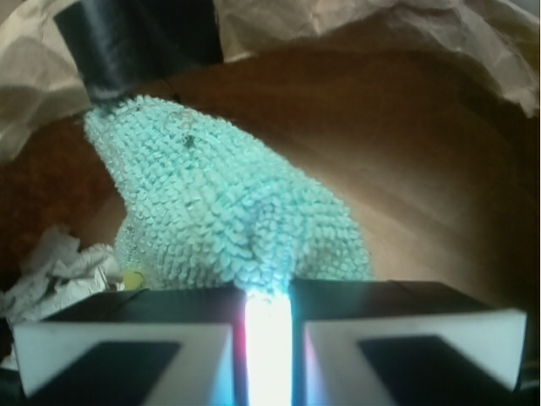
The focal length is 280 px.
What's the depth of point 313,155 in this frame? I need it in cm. 14.4 centimetres
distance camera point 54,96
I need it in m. 0.063 metres
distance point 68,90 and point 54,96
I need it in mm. 4 millimetres
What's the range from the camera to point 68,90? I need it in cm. 6.3 centimetres
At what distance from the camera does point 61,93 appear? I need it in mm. 63 millimetres
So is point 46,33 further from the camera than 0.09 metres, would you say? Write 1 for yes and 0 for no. 0
